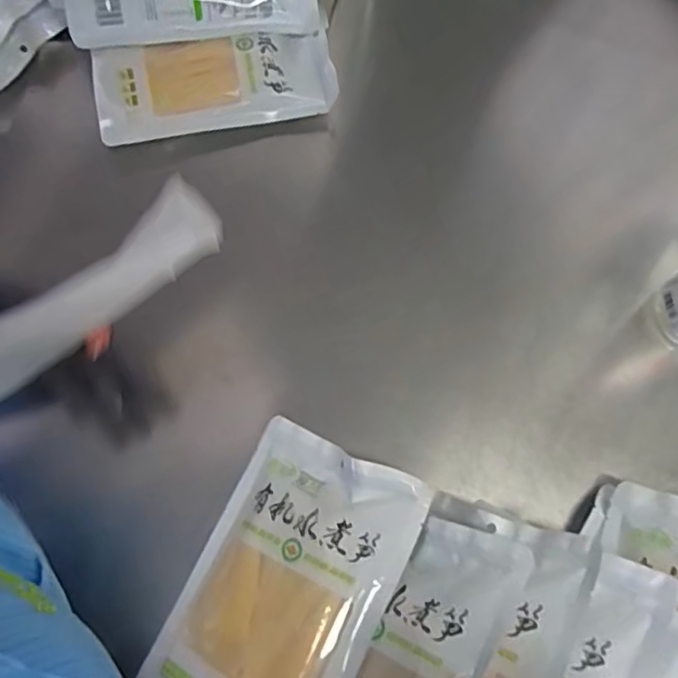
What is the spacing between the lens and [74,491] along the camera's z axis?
0.571m

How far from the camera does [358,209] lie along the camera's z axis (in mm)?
940

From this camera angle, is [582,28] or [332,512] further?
[582,28]

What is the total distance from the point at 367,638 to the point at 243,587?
10.4cm

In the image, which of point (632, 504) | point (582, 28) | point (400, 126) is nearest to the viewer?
point (632, 504)

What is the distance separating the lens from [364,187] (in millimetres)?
940

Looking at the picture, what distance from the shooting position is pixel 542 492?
528 mm

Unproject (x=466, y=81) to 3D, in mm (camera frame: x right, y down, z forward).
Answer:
(171, -351, 877)

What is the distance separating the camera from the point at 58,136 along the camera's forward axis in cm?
81.0

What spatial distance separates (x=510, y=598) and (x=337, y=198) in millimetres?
664

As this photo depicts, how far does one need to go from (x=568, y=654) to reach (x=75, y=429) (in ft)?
1.494

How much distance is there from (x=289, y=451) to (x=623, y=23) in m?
0.652

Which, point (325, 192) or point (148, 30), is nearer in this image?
point (148, 30)

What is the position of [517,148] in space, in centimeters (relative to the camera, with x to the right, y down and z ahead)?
(24.0, -25.8, 87.1)

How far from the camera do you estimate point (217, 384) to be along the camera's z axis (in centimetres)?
57.3

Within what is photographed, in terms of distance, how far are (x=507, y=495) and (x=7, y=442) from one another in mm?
463

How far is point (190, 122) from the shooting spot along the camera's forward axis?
2.017 feet

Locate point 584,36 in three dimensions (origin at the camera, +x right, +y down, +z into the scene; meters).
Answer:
(0.298, -0.370, 0.801)

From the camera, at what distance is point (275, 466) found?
50.6 cm

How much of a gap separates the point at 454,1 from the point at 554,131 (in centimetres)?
21.3

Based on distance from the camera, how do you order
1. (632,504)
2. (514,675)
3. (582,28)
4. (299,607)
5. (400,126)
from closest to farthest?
(514,675)
(299,607)
(632,504)
(582,28)
(400,126)

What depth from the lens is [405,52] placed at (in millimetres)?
880

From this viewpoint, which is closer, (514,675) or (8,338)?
(514,675)
